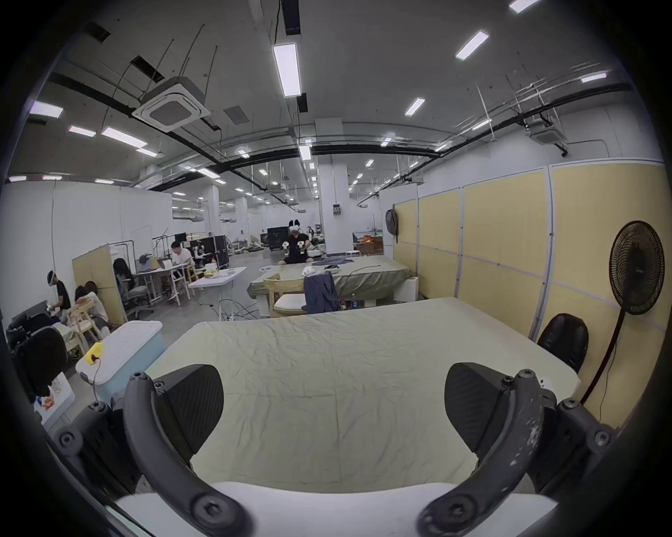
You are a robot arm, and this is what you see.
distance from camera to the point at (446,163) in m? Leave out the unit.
7.38
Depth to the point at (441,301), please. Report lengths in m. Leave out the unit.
1.33
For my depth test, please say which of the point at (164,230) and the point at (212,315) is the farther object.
point at (164,230)
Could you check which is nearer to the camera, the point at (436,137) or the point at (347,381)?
point at (347,381)
